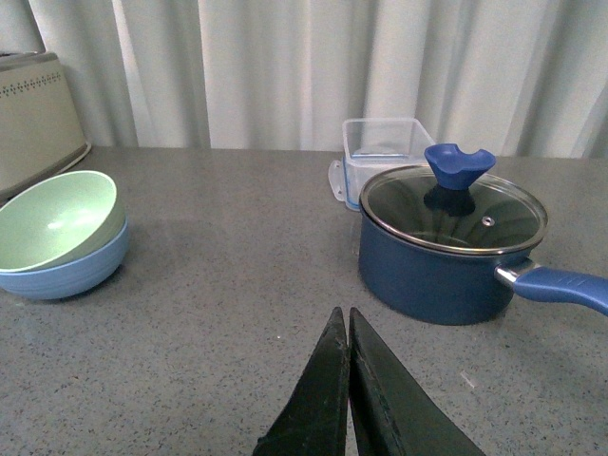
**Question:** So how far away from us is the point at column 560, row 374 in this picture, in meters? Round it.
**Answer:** 0.30m or so.

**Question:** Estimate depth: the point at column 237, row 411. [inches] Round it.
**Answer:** The point at column 237, row 411 sits about 11in away.

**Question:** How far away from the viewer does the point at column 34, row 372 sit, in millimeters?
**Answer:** About 305mm.

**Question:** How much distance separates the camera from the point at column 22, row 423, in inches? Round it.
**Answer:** Looks like 11in.

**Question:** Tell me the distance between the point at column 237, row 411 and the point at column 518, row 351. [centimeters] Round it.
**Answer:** About 24cm.

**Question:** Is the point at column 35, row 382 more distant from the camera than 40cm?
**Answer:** No

